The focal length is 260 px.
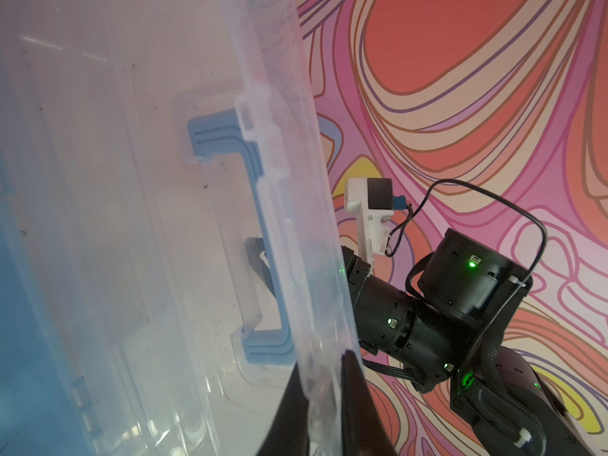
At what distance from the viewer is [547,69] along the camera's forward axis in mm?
288

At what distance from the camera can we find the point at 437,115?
0.361 metres

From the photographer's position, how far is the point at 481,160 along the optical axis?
348 millimetres

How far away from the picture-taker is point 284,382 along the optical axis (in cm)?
19.7

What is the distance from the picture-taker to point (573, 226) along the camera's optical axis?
31.5 cm

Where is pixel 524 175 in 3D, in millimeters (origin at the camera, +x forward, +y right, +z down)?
(327, 303, -68)

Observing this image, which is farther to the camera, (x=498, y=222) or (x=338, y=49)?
(x=338, y=49)

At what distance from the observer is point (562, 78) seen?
0.284 m

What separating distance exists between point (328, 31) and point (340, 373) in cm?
46.9

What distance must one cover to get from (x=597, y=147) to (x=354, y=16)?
0.365 meters

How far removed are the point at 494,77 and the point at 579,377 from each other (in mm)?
438

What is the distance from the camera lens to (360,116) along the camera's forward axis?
1.366ft

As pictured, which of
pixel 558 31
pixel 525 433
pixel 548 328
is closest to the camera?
pixel 525 433

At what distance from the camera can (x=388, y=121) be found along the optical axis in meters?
0.397

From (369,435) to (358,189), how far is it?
215mm

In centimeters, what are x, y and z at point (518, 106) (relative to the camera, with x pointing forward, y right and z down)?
(31.2, 28.1, -14.9)

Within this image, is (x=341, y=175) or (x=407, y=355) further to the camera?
(x=341, y=175)

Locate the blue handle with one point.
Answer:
(259, 205)
